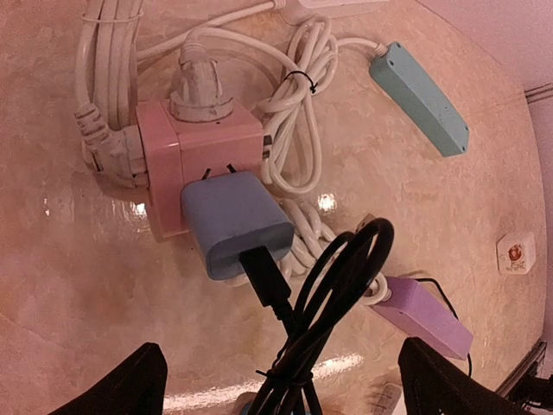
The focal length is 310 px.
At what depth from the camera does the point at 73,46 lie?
0.175 metres

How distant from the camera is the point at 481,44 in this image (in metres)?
0.479

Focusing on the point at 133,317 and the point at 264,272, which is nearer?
the point at 264,272

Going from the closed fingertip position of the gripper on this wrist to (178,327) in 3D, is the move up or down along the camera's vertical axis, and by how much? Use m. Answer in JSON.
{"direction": "down", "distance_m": 0.033}

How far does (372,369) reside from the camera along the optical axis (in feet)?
0.887

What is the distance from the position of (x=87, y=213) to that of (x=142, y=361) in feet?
0.450

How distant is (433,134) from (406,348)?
30.8cm

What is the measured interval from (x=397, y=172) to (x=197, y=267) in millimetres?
223

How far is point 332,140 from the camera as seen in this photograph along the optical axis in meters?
0.270

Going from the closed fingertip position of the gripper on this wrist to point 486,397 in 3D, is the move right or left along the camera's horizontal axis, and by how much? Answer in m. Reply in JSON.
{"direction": "right", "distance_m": 0.050}

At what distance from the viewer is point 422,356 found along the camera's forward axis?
0.254 ft

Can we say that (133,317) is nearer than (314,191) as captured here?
Yes

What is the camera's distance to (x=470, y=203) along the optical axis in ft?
1.229

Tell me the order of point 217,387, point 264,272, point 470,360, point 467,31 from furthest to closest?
1. point 467,31
2. point 470,360
3. point 217,387
4. point 264,272

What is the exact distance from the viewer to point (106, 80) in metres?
0.123

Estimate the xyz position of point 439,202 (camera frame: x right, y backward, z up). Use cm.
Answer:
(19.7, -33.7, 0.7)

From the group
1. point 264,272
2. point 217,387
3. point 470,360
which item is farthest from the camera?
point 470,360

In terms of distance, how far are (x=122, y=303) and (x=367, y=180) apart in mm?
235

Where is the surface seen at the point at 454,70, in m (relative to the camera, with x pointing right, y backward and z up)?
(0.285, -0.402, 0.222)

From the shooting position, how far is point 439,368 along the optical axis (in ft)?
0.226

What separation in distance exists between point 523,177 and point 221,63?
0.641 meters

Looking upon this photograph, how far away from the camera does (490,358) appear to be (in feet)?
1.297

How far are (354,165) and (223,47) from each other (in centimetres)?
15.8

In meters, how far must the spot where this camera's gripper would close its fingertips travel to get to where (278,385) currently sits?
0.012

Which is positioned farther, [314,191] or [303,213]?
[314,191]

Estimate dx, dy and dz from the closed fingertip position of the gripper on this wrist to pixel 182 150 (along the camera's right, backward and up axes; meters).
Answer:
(-0.044, -0.038, 0.077)

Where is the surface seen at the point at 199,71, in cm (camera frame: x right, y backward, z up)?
(-3.8, -13.5, 6.7)
